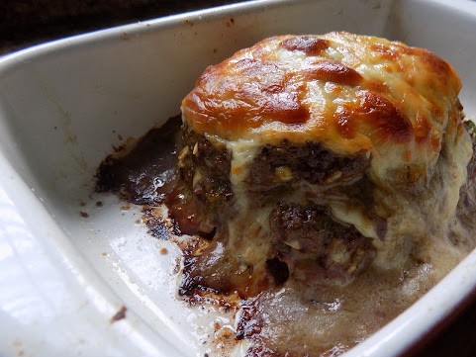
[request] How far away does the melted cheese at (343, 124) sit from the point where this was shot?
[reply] roughly 20.3cm
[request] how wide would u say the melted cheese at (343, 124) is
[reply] roughly 9.5cm
